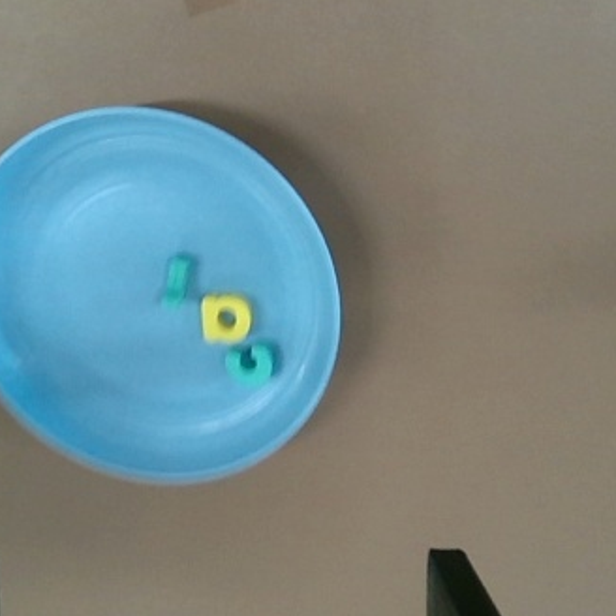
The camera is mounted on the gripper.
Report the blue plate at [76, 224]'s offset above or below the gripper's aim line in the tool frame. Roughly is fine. Jog 79 millimetres up.
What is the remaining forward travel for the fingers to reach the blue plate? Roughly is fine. Still 214 millimetres.
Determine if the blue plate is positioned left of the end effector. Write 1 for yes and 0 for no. 1
